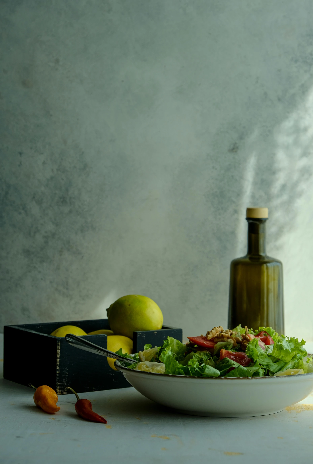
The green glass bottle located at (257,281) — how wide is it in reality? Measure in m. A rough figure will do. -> About 0.09 m, judging by the image.
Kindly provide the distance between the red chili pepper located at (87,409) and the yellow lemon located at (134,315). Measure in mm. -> That's roughly 241 mm.
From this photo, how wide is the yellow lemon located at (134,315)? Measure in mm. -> Close to 68 mm.
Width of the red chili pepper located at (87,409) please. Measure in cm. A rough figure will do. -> Roughly 2 cm.
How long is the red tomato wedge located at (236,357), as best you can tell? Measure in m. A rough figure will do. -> Best guess, 0.04 m.
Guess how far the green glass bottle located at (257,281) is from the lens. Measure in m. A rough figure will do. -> Approximately 1.31 m.
